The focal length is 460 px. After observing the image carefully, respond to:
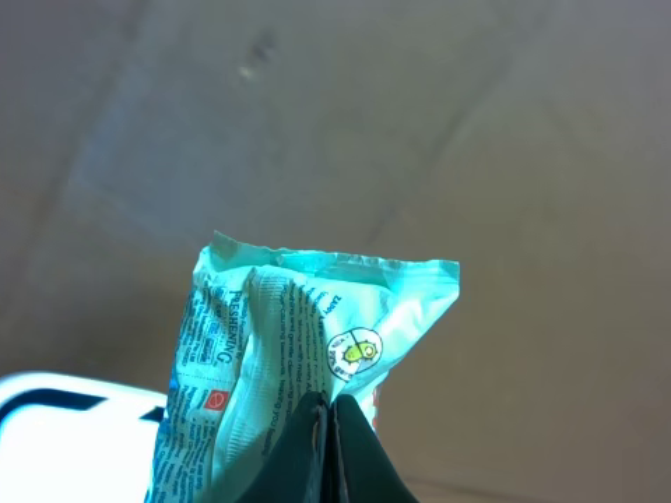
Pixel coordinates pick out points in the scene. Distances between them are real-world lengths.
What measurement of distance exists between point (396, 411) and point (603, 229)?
186 mm

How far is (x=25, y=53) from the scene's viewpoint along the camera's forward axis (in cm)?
17.0

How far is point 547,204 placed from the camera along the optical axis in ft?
0.855

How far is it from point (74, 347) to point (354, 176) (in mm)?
174

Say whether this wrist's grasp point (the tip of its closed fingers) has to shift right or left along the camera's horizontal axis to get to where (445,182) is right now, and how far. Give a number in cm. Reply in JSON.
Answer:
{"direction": "right", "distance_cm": 5.8}

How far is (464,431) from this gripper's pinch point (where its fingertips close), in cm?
31.0

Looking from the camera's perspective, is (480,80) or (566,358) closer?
(480,80)

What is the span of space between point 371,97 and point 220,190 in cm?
8.3

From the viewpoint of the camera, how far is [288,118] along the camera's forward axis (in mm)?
204

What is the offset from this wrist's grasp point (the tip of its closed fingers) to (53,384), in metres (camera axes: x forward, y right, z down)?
(0.072, -0.104, 0.015)

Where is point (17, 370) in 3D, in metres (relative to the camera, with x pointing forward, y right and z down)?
(0.240, -0.170, 0.064)

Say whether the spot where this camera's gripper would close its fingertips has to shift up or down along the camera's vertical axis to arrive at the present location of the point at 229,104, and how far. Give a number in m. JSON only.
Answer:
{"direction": "up", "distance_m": 0.098}

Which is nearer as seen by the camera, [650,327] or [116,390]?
[116,390]

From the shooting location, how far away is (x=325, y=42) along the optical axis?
0.190 m

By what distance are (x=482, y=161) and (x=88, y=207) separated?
19.4 cm

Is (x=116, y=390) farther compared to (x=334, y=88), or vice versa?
(x=334, y=88)

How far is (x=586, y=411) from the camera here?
392 mm

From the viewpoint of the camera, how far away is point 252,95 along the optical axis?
0.195 meters

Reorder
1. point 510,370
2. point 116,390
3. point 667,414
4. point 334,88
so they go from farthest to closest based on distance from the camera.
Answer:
point 667,414, point 510,370, point 334,88, point 116,390

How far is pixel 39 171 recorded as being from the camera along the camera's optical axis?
0.632 feet

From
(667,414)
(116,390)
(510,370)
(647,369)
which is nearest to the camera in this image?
(116,390)

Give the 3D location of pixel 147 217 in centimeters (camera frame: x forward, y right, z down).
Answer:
(21.4, -8.9, -1.6)

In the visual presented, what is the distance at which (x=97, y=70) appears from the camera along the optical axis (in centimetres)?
17.8

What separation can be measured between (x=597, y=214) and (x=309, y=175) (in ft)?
0.590

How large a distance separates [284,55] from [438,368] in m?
0.226

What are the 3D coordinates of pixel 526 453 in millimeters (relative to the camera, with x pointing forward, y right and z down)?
(408, 172, 182)

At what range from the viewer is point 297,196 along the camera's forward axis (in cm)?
22.5
